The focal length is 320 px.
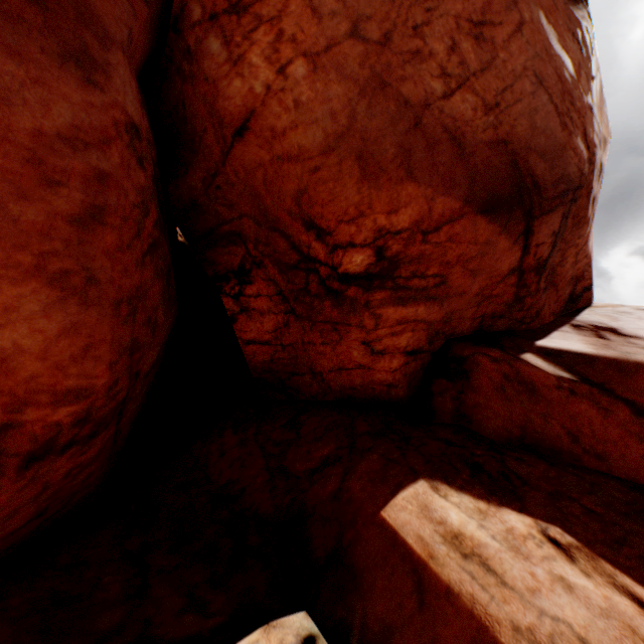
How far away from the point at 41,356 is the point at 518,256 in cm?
759

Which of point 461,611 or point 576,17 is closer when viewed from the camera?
point 461,611

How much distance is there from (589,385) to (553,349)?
1.05 metres

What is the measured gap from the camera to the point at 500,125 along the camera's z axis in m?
5.61

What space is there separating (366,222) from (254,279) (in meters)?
2.54

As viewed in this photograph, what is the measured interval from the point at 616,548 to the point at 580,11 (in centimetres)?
1015

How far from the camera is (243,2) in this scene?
15.2 ft

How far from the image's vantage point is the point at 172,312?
559cm

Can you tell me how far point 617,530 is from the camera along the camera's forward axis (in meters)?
4.36

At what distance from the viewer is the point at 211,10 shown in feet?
15.7

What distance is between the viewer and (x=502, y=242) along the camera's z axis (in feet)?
19.9

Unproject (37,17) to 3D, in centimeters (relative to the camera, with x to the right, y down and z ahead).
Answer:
(-232, -249, 263)

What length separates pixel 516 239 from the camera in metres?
6.20

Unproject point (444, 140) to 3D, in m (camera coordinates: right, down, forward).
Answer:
(2.04, -3.04, 5.38)

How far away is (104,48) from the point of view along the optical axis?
3.04 metres

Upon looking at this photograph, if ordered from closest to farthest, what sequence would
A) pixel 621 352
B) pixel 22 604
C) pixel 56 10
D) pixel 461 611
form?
pixel 56 10
pixel 22 604
pixel 461 611
pixel 621 352

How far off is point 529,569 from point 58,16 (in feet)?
24.3

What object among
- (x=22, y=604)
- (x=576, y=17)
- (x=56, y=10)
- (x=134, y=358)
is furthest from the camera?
(x=576, y=17)

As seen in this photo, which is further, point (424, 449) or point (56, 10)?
point (424, 449)

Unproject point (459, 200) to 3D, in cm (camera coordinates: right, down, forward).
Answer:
(238, -210, 558)

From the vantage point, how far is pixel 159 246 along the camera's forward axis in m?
4.59

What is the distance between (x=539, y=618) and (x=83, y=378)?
5.48 metres

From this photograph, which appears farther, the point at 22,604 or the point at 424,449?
the point at 424,449
